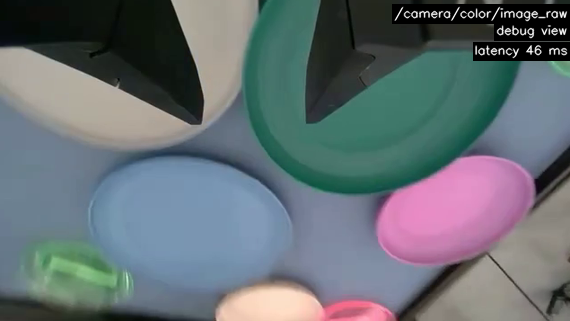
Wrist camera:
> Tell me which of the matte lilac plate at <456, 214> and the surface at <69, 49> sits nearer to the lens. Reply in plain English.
Between the matte lilac plate at <456, 214> and the surface at <69, 49>, the lens is nearest to the surface at <69, 49>.
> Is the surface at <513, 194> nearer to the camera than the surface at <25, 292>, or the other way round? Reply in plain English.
In the depth comparison of the surface at <25, 292> and the surface at <513, 194>, the closer one is the surface at <513, 194>.
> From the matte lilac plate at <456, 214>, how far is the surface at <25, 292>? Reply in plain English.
The distance from the matte lilac plate at <456, 214> to the surface at <25, 292> is 68.4 cm.
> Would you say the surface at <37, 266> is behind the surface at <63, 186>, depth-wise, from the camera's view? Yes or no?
Yes.
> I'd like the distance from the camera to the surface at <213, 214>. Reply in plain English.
The camera sees the surface at <213, 214> at a depth of 38.5 cm.
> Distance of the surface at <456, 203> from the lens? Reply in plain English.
The z-distance from the camera to the surface at <456, 203> is 39.5 cm.
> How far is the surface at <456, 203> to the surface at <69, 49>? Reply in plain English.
Measured point to point, the surface at <456, 203> and the surface at <69, 49> are 44.4 cm apart.
